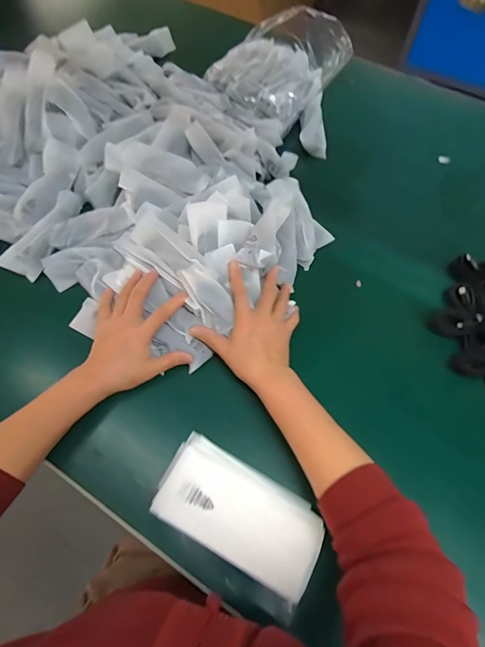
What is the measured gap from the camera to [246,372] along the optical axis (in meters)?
0.45

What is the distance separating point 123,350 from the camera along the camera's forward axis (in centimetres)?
45.8

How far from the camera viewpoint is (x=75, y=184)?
605 mm

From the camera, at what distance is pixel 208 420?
1.520 ft

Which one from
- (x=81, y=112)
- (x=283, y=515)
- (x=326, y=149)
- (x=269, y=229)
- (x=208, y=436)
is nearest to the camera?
(x=283, y=515)

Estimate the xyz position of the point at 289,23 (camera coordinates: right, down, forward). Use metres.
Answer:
(0.098, -0.619, 0.761)

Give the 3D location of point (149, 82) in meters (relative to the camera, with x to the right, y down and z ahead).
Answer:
(-0.177, -0.455, 0.697)

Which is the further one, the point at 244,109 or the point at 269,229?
the point at 244,109

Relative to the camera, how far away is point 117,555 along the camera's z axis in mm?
521

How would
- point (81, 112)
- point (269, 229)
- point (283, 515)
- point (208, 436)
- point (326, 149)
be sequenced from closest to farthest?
point (283, 515) < point (208, 436) < point (269, 229) < point (81, 112) < point (326, 149)

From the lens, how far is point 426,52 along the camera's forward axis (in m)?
1.83

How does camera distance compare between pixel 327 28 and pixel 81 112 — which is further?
pixel 327 28

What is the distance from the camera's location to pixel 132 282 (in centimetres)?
49.9

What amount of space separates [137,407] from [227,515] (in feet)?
0.54

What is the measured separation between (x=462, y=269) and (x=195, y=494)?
1.629 feet

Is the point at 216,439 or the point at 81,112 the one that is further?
the point at 81,112

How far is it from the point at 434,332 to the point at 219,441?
344 millimetres

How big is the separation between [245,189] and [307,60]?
32.3cm

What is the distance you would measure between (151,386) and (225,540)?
0.20 m

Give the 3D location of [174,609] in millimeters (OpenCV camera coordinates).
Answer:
(-52, 220, 286)

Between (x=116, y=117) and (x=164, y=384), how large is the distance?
0.50 m

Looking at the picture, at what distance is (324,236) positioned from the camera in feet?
1.90

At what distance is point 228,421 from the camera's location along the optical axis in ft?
1.52
